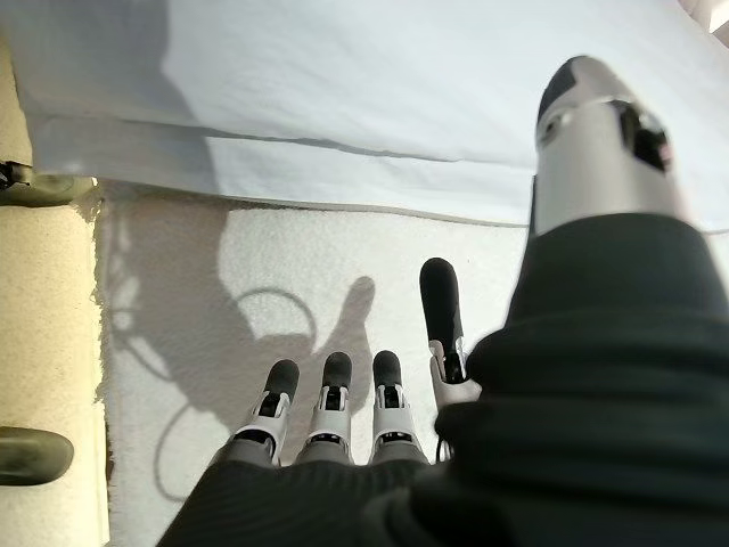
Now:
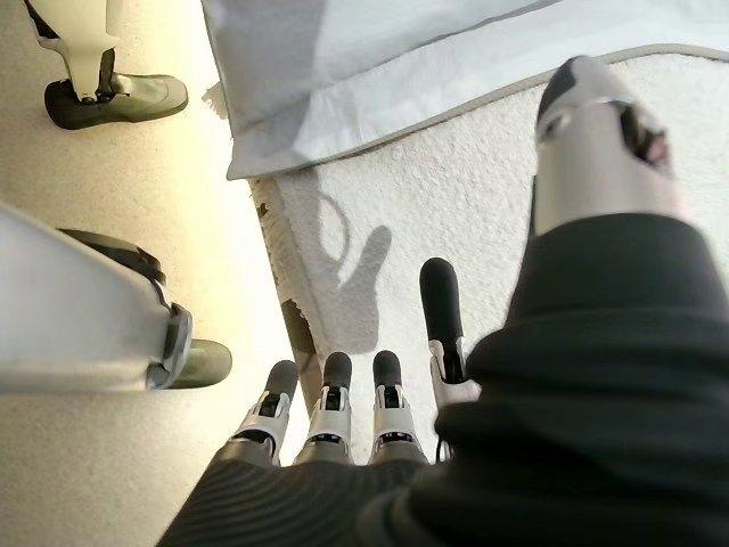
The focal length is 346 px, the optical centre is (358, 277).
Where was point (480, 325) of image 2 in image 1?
hidden
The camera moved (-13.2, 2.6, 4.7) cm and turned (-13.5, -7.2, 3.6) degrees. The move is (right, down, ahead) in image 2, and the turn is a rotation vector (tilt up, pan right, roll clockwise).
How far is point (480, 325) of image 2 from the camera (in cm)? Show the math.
In image 1: hidden, so can't triangulate
Depth by eye: about 23.5 cm
